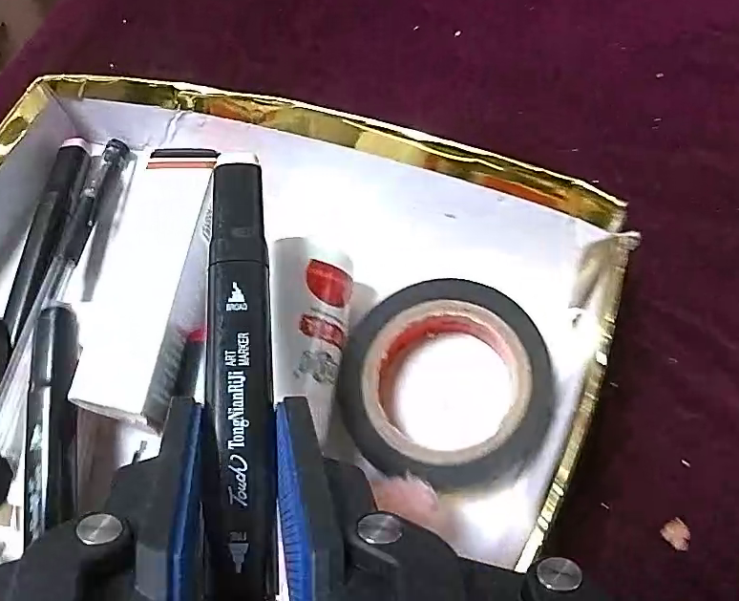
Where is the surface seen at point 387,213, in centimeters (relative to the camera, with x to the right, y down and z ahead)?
(0.6, -2.7, 18.0)

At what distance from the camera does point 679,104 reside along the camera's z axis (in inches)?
7.90

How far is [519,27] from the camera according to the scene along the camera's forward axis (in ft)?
0.744

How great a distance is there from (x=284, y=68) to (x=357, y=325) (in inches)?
4.82

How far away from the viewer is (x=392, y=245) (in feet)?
0.601

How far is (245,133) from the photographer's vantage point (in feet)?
0.584

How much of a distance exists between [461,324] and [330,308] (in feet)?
0.123

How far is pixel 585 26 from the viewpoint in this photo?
8.81 inches

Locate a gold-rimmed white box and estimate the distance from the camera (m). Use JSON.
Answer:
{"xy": [578, 214], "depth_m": 0.150}

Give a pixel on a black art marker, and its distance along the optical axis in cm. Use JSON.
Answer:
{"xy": [236, 367], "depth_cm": 11.7}

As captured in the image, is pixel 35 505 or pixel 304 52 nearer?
pixel 35 505

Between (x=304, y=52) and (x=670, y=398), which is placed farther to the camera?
(x=304, y=52)

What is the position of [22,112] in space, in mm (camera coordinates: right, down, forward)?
(-130, -72, 187)

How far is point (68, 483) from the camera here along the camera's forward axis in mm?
137

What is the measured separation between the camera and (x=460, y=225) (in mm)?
171

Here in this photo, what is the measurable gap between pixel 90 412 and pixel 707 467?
0.186 meters

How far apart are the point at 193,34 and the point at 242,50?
0.031 metres

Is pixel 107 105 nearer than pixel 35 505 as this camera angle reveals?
No

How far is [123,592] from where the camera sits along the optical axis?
0.068m
